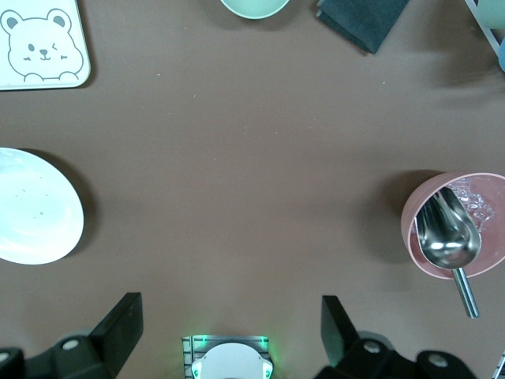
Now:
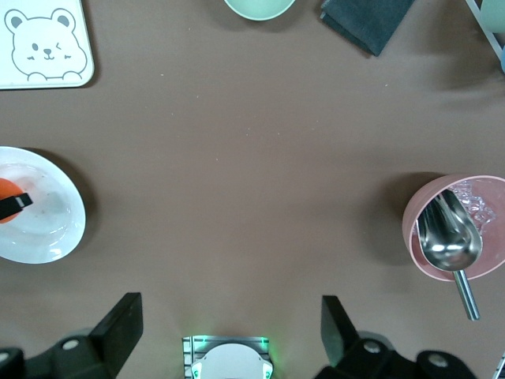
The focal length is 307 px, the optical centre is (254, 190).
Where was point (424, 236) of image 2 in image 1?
[422, 234]
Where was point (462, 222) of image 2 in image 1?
[461, 219]
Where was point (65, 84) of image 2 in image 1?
[62, 85]
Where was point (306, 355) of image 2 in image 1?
[306, 354]
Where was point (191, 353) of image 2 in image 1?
[191, 352]
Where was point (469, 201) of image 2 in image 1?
[467, 199]
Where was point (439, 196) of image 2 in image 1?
[438, 193]
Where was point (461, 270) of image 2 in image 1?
[461, 268]
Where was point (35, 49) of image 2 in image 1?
[31, 50]
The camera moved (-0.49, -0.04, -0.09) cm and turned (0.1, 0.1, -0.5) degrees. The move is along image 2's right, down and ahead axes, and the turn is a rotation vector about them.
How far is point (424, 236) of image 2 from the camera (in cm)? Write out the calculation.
Match in image 1: (422, 234)
Lens distortion: small
Without the rotation = (422, 234) rotated by (-0.1, -0.1, 0.5) degrees = (421, 236)
Disparity in x = 421 − 424 = -3 px, too small to triangulate
Estimated depth ≈ 55.9 cm
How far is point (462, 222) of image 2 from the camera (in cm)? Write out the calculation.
Match in image 1: (461, 219)
Lens distortion: small
Without the rotation = (461, 219) rotated by (-0.1, -0.1, 0.5) degrees = (460, 221)
Disparity in x = 460 − 462 = -2 px, too small to triangulate
Estimated depth ≈ 54.0 cm
